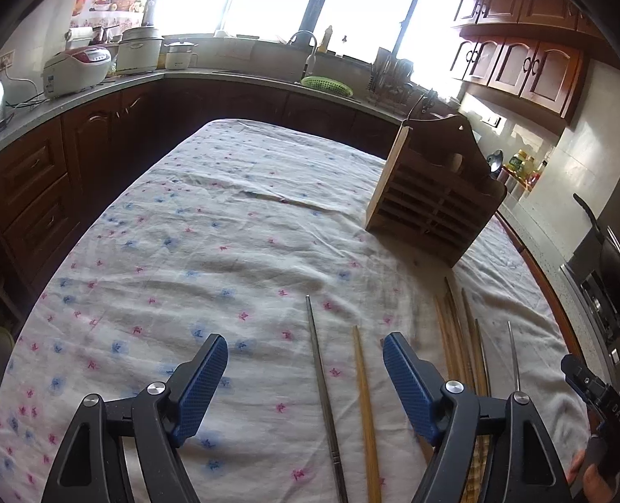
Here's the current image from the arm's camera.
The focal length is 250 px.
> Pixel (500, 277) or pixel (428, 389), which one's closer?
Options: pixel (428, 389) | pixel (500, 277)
pixel (428, 389)
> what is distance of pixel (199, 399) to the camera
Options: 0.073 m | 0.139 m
0.073 m
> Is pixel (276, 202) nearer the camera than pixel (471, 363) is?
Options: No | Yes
No
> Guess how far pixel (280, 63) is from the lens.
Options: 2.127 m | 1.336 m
1.336 m
